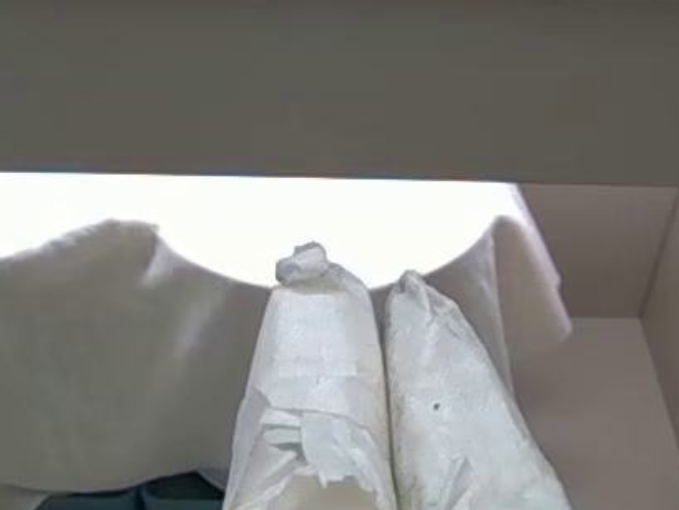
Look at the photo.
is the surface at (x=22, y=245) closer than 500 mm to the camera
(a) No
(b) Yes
(a)
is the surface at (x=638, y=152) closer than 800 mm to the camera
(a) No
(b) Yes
(b)
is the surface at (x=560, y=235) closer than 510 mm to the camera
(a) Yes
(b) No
(b)
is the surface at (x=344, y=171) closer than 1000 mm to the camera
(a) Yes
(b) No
(a)
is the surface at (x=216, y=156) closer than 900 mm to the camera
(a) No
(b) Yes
(b)
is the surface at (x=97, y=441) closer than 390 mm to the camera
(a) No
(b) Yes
(a)
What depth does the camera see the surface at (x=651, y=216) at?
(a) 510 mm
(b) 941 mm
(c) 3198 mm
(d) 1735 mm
(b)
